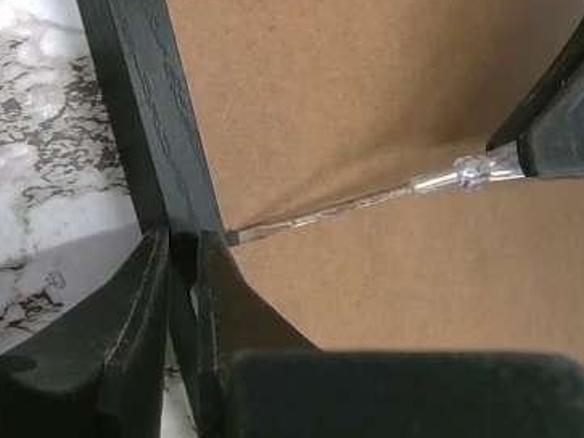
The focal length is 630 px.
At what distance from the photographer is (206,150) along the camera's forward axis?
15.7 centimetres

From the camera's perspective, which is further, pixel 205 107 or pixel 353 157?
pixel 353 157

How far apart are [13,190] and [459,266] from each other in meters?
0.16

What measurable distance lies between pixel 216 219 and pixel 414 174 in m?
0.08

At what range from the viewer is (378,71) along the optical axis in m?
0.20

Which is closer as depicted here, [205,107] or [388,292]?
[205,107]

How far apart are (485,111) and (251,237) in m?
0.12

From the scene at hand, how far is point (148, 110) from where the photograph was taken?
14.1 centimetres

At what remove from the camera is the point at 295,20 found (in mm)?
174

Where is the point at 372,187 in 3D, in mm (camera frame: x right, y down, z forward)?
(24, -10, 199)

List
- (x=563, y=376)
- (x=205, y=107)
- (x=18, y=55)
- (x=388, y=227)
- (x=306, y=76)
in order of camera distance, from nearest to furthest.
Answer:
(x=563, y=376), (x=18, y=55), (x=205, y=107), (x=306, y=76), (x=388, y=227)

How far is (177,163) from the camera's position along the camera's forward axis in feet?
0.48

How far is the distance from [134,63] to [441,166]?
0.400 ft

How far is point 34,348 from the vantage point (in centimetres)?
7.9

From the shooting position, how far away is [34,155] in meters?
0.14

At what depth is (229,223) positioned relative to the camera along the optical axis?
6.43 inches

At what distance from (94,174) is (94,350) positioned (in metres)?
0.08

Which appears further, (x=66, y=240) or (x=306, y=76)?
(x=306, y=76)

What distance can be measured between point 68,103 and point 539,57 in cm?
19.9

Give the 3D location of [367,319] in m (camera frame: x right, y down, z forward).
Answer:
(0.023, 0.031, 0.202)

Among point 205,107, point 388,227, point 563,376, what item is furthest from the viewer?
point 388,227

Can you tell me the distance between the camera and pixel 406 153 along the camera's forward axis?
0.687 feet

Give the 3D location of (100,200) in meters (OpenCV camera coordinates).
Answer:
(-0.046, -0.004, 0.148)
